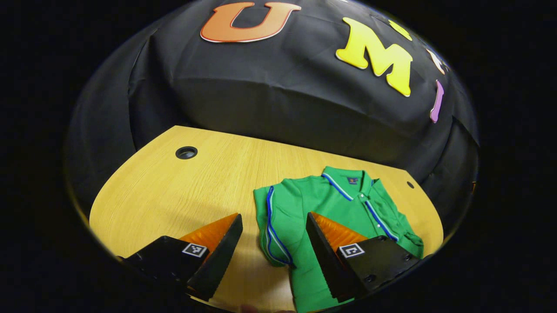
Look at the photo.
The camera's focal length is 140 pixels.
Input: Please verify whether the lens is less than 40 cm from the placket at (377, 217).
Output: Yes.
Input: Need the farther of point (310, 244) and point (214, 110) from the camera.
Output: Point (214, 110).
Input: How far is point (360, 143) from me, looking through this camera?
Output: 42.6 cm.
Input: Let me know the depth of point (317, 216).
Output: 13.3 cm.
